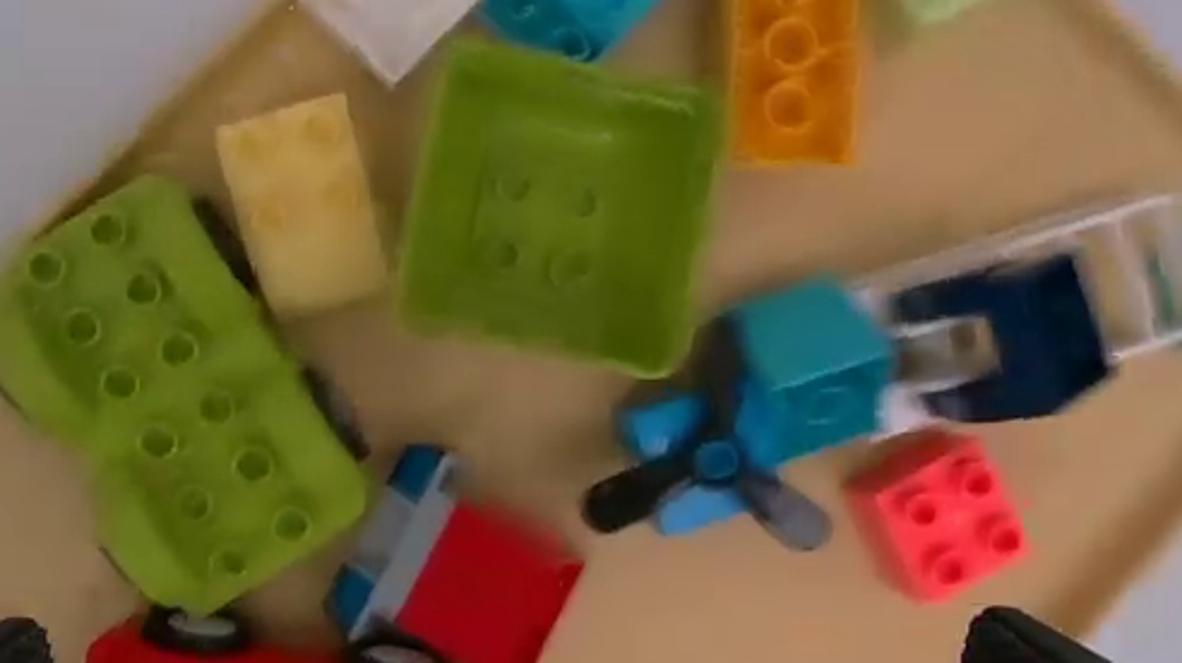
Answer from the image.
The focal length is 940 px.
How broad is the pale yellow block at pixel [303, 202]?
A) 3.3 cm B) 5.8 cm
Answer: A
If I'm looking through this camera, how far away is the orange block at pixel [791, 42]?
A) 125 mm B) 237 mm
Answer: B
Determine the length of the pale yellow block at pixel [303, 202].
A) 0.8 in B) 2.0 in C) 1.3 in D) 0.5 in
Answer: B
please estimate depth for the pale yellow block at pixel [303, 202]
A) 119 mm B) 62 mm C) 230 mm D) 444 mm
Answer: C
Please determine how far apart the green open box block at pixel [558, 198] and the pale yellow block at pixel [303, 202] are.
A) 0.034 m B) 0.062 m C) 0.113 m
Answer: B
